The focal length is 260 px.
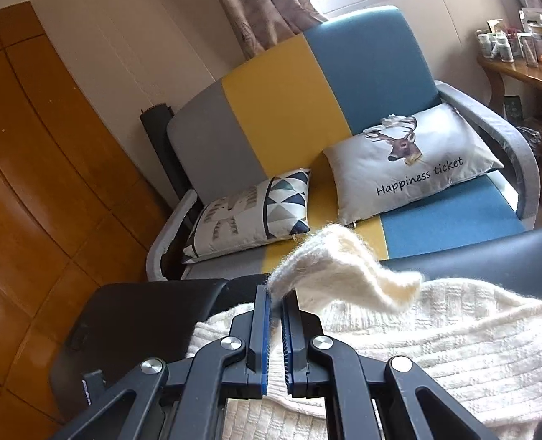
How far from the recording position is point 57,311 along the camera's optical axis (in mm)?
824

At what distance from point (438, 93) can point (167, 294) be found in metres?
1.06

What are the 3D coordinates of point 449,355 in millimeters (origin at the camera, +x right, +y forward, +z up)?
(184, 189, -138)

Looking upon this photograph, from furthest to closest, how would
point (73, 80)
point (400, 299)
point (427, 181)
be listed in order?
1. point (73, 80)
2. point (427, 181)
3. point (400, 299)

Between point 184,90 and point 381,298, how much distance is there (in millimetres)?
1341

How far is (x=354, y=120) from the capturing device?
812mm

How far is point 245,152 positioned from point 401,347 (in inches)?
35.63

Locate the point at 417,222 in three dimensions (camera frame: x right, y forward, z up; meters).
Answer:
(0.381, 0.589, -0.004)

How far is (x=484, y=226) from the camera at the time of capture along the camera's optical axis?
453mm

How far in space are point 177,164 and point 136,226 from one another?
526 mm

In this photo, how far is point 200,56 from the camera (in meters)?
1.02

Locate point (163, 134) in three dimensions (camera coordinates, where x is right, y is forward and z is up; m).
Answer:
(-0.527, 1.131, 0.421)

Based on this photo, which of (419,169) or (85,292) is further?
(85,292)

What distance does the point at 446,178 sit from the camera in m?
0.57

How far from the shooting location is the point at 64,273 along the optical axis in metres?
0.92

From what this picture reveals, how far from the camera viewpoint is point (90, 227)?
3.705 feet

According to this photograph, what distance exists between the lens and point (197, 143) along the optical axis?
105.1 cm

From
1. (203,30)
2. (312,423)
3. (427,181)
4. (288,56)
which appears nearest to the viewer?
(312,423)

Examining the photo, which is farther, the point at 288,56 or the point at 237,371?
the point at 288,56

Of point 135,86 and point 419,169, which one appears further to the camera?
point 135,86

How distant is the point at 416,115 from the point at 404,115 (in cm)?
6.5

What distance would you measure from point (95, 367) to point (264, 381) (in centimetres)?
77.1

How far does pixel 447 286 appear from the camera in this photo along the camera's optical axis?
242 mm
